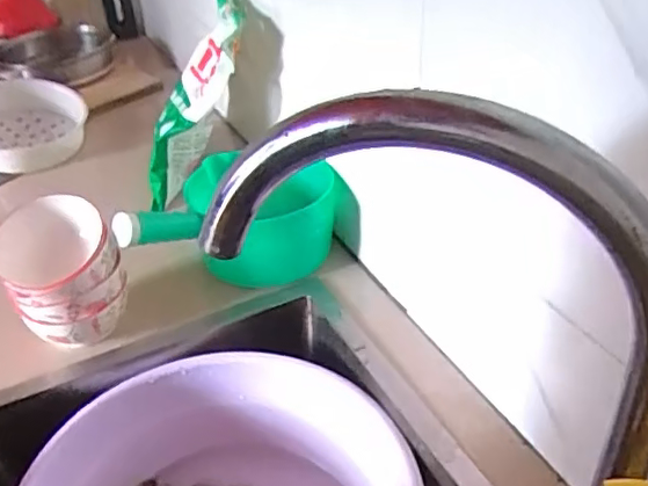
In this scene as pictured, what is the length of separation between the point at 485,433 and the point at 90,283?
0.41 m

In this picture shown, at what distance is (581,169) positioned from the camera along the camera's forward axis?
0.885ft

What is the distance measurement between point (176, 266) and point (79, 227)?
0.15m

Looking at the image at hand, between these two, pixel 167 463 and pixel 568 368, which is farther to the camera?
pixel 167 463

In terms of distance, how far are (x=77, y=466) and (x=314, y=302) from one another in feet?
1.00

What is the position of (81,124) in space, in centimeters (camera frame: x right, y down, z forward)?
(-40.6, -19.8, 110.1)

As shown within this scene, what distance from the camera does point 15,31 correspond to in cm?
133.8

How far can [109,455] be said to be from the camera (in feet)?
2.32

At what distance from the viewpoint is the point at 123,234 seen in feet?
2.19

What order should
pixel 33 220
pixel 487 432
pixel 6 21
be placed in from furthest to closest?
pixel 6 21 → pixel 33 220 → pixel 487 432

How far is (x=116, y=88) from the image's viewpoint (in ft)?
3.98

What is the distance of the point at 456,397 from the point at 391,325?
0.369ft

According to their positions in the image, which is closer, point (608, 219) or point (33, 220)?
point (608, 219)

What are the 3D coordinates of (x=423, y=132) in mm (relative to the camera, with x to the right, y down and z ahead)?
(40, -44, 267)

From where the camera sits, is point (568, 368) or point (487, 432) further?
point (487, 432)

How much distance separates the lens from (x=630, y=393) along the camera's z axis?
1.031 ft

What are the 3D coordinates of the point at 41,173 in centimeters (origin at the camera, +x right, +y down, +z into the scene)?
(-44.5, -10.9, 103.2)

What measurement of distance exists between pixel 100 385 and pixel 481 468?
15.44 inches

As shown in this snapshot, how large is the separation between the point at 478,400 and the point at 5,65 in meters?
1.02

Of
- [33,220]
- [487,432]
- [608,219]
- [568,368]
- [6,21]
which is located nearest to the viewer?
[608,219]

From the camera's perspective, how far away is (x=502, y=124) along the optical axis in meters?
0.26

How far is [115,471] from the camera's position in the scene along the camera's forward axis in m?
0.71

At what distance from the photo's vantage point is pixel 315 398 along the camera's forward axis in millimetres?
712
